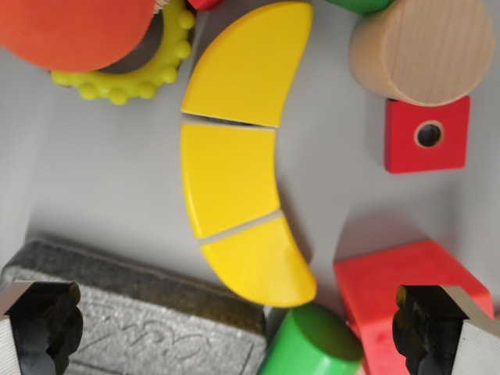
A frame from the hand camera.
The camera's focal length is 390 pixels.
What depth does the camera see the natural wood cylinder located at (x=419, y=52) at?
14 centimetres
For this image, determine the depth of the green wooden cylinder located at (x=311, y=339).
19 centimetres
